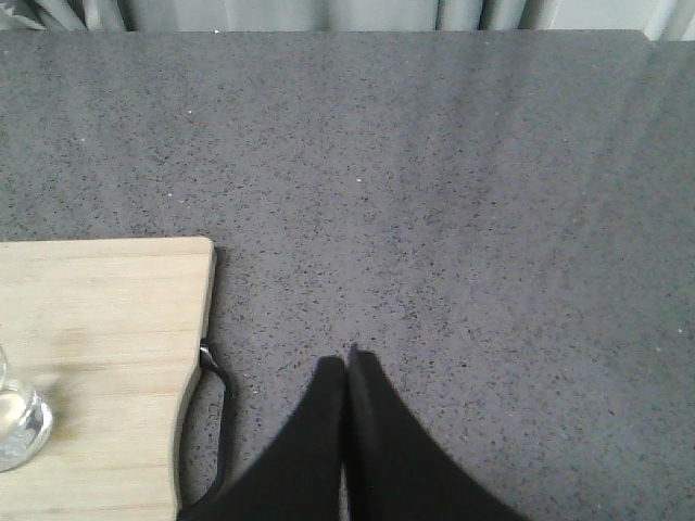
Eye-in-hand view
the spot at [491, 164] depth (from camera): 46cm
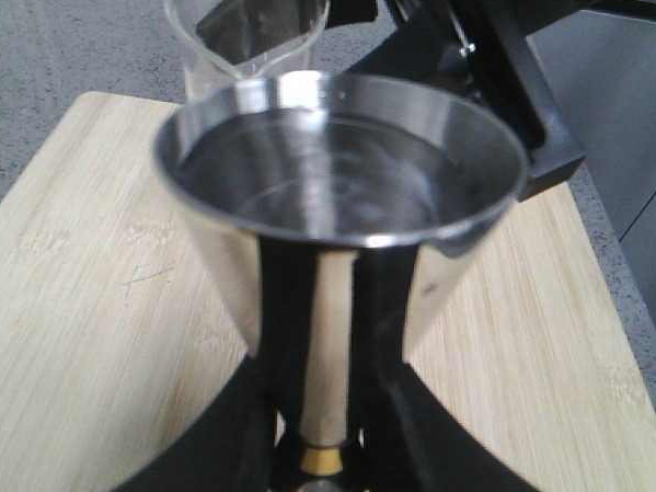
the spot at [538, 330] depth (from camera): 23cm
